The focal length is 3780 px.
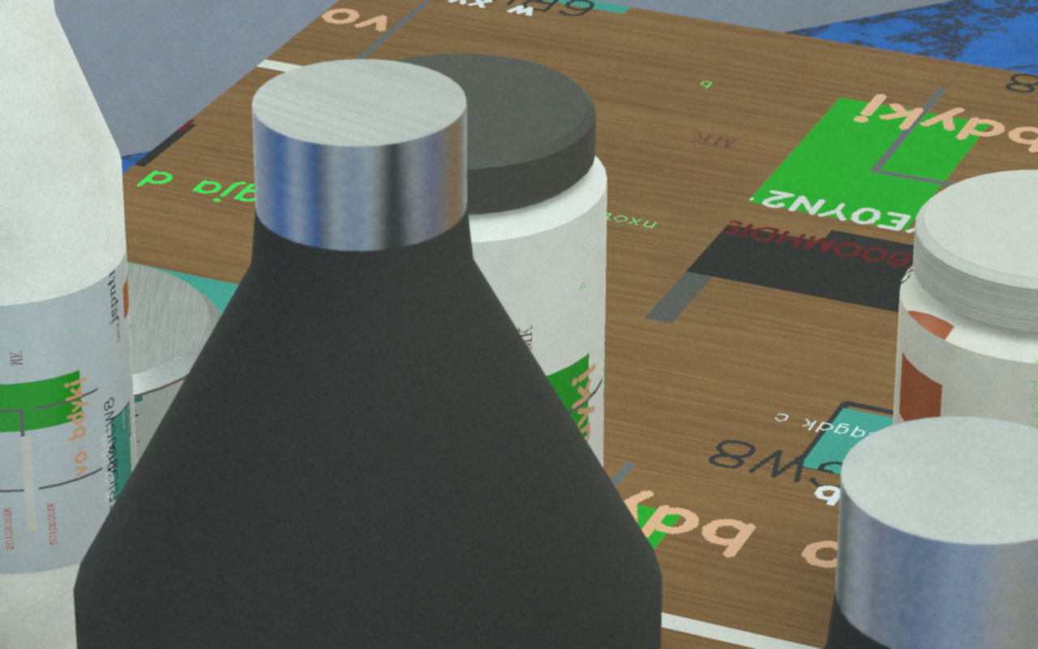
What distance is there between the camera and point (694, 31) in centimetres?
135.2

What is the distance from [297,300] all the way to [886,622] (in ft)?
0.409

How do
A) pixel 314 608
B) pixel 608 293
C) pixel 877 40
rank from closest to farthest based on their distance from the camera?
pixel 314 608, pixel 608 293, pixel 877 40

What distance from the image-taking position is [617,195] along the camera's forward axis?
1230mm

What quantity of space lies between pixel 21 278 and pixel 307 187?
395mm

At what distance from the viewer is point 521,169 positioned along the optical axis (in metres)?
0.901

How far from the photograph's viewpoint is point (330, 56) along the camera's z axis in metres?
1.331

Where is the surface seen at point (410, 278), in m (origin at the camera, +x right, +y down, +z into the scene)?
(-0.015, -0.006, 0.526)

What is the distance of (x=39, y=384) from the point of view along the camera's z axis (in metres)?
0.919

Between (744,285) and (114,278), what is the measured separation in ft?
0.981

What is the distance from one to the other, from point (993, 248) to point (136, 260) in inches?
14.64

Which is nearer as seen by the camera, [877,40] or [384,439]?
[384,439]

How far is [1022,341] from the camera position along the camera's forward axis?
89.1cm

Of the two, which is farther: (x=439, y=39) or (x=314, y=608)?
(x=439, y=39)

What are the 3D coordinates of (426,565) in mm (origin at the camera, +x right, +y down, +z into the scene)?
(-13, 34, 527)

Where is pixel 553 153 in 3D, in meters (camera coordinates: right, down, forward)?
(0.008, -0.041, 0.906)

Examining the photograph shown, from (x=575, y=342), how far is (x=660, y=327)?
0.716 ft

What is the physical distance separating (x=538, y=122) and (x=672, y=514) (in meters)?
0.170

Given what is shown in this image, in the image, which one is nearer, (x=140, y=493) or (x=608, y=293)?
(x=140, y=493)

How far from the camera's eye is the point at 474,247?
904mm

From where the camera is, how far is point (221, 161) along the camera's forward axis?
125.3 centimetres

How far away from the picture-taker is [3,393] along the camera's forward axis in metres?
0.918

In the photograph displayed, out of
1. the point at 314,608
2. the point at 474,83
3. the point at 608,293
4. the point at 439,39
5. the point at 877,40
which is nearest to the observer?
the point at 314,608
